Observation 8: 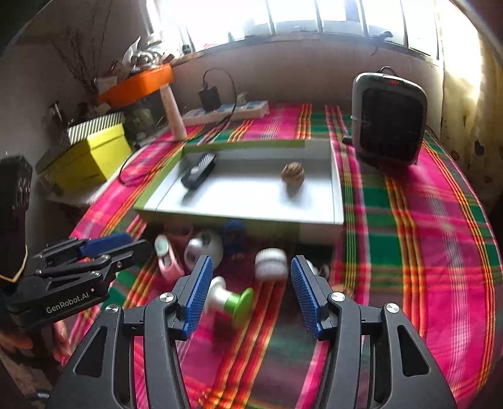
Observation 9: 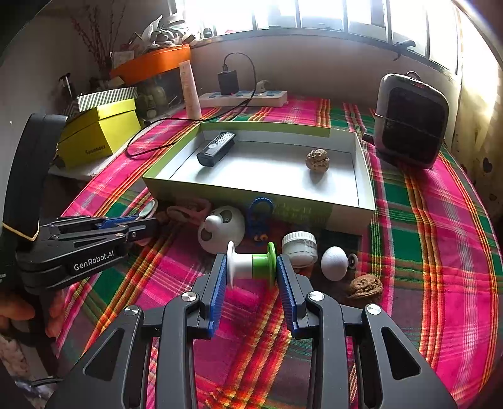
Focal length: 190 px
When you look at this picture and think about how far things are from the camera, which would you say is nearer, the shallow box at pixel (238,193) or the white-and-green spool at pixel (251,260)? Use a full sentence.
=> When the shallow box at pixel (238,193) and the white-and-green spool at pixel (251,260) are compared by distance to the camera, the closer is the white-and-green spool.
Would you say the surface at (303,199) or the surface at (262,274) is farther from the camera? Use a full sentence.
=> Checking the surface at (303,199) against the surface at (262,274), the farther from the camera turns out to be the surface at (303,199).
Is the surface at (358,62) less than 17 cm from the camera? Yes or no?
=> No.
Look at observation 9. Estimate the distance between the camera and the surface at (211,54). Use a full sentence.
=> The camera sees the surface at (211,54) at a depth of 48.0 cm.
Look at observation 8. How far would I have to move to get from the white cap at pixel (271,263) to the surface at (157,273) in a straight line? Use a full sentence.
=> The Euclidean distance from the white cap at pixel (271,263) to the surface at (157,273) measures 12.7 cm.
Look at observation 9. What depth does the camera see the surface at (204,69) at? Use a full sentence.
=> The surface at (204,69) has a depth from the camera of 52.2 cm.
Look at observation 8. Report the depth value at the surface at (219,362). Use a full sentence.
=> The photo places the surface at (219,362) at a depth of 11.9 cm.
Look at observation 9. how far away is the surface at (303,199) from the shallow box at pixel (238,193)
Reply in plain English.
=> Straight-line distance, the shallow box at pixel (238,193) to the surface at (303,199): 5.5 cm.
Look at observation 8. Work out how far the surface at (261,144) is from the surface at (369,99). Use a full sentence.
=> The straight-line distance between the surface at (261,144) and the surface at (369,99) is 17.1 cm.
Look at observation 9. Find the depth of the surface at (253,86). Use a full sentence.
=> The surface at (253,86) lies at roughly 53.1 cm from the camera.
